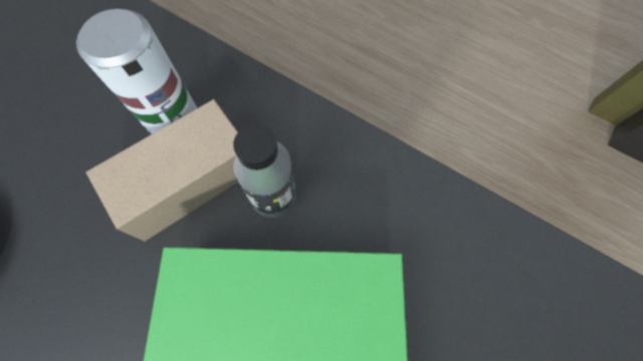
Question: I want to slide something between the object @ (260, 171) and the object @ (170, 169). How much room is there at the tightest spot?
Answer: about 1.0 cm

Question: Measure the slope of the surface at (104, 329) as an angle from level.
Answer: about 0 deg

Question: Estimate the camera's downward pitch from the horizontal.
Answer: about 69 deg

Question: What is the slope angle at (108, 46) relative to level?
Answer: about 0 deg

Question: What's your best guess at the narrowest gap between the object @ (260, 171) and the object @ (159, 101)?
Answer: about 8.3 cm

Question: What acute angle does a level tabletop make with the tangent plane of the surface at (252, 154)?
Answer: about 0 deg

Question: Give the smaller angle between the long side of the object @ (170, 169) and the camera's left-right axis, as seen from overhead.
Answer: about 36 deg

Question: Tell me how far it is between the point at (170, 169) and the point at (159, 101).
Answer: about 5.8 cm

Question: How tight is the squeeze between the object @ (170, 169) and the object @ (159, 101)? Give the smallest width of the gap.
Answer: about 0.6 cm

